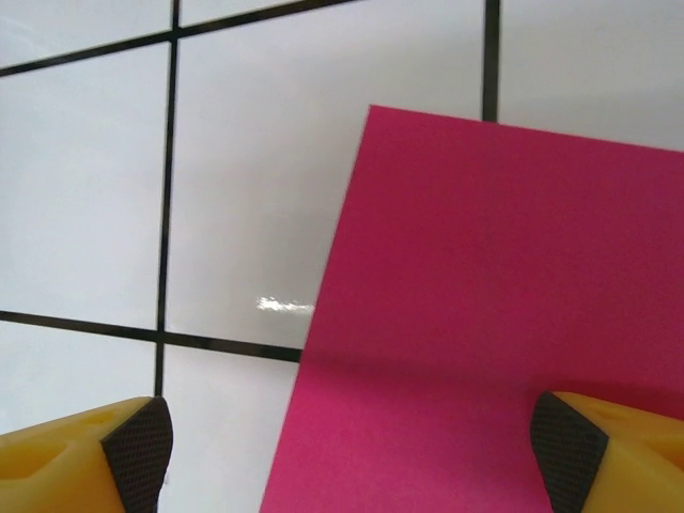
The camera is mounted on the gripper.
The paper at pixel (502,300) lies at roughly 3.9 inches from the camera.
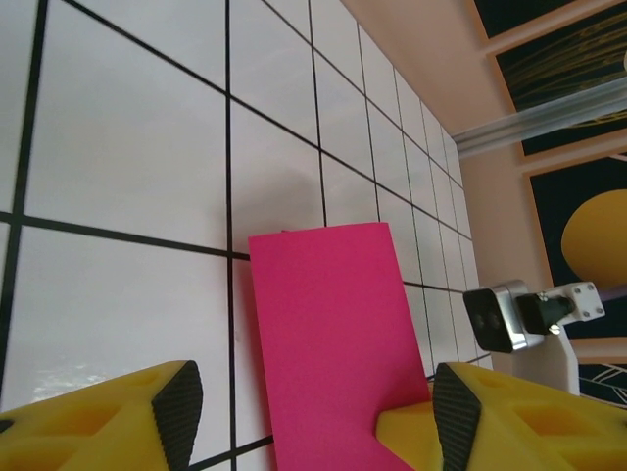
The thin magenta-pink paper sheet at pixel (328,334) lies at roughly 8.6 inches from the camera.
